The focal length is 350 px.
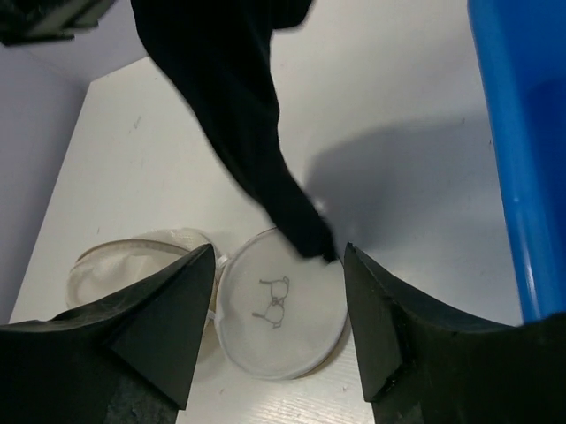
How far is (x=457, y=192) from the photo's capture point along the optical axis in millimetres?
326

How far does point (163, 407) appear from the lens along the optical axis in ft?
0.303

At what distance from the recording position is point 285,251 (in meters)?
0.401

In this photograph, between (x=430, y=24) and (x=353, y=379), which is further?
(x=430, y=24)

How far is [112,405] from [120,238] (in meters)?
0.557

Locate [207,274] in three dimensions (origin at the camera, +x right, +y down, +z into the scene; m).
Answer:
(-0.033, 0.025, 0.138)

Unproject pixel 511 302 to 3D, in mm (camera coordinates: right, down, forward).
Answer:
(178, 74, 277)

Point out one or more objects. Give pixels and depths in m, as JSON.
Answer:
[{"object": "bag", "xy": [133, 266], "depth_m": 0.412}, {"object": "bra", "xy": [240, 116], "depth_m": 0.217}, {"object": "lid", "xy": [281, 305], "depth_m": 0.381}]

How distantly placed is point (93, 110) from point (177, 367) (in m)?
0.839

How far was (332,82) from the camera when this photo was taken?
1.475ft

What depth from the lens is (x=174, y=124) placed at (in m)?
0.599

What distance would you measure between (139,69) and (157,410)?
78.8 cm

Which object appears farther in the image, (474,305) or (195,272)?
(474,305)

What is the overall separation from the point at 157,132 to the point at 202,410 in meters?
0.450

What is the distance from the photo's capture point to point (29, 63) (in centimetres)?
79.1

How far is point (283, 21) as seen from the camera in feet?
0.762

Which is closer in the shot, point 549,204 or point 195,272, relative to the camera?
point 195,272

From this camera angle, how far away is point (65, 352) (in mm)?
53
